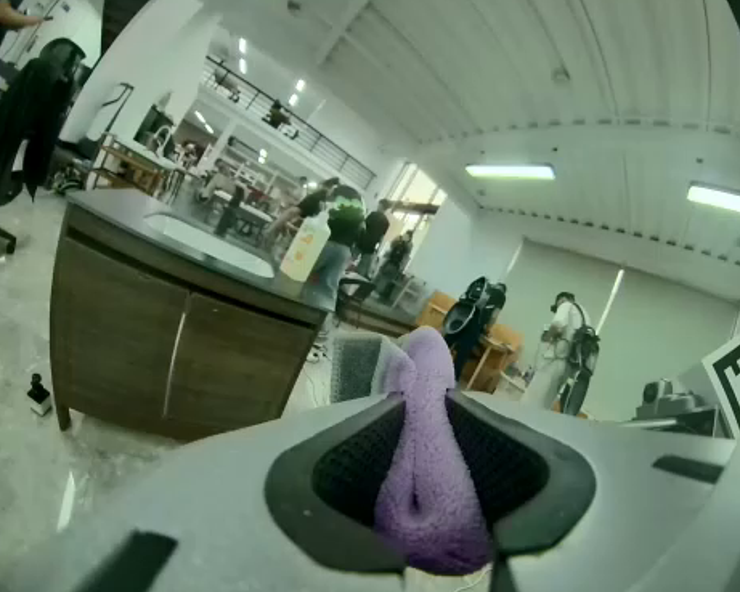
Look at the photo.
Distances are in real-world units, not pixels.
The Euclidean distance from the point at x=548, y=275 to the point at x=357, y=108 measures 4.10 m.
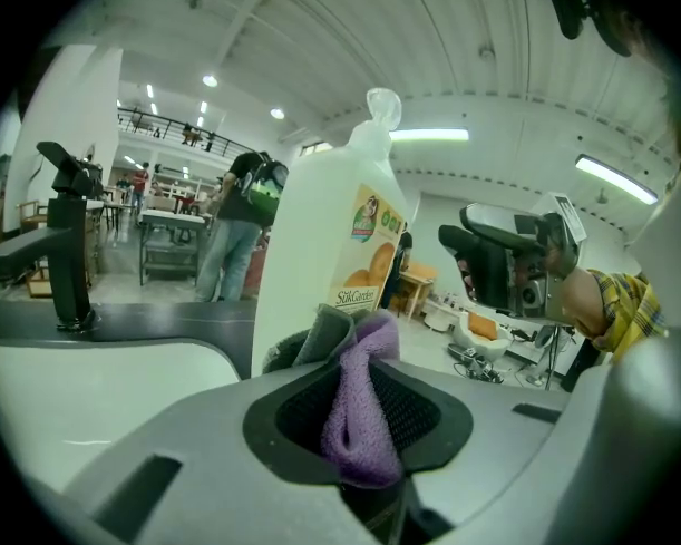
The Euclidean distance from the point at x=447, y=330 to the point at x=219, y=242 measures 3.57 m.
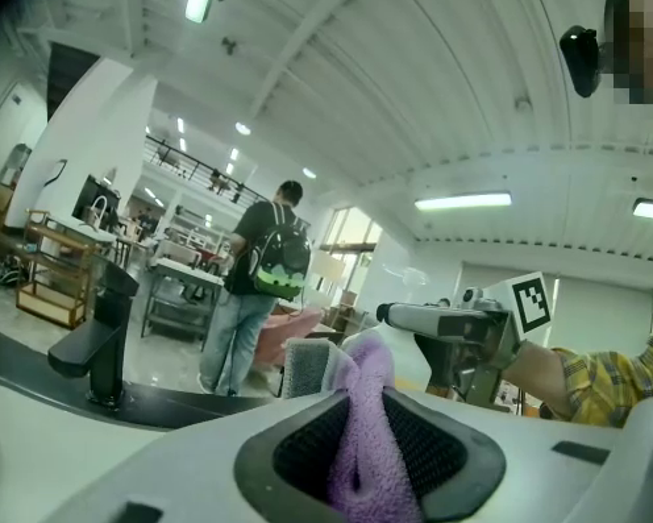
The Euclidean distance from the point at x=495, y=231 to the point at x=507, y=244 measures 0.49 m.
